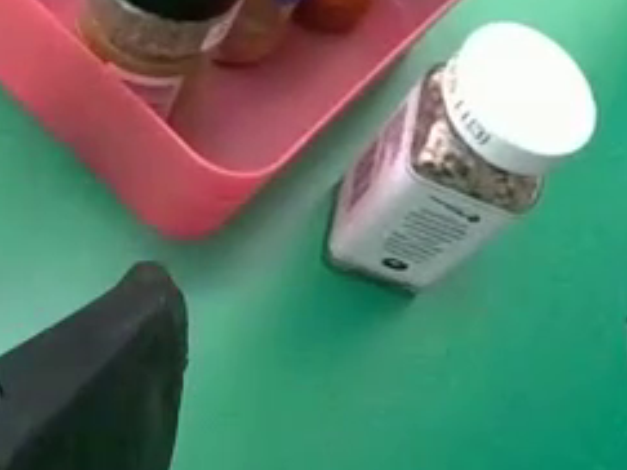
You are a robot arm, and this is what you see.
**The pink tray seen at (187, 169) would fall on which page of a book spread, left or right, if the image is printed as-is?**
Left.

**Does a rightward nudge carry the pink tray seen at (187, 169) toward the centre or away from the centre of the image?**
Toward the centre.

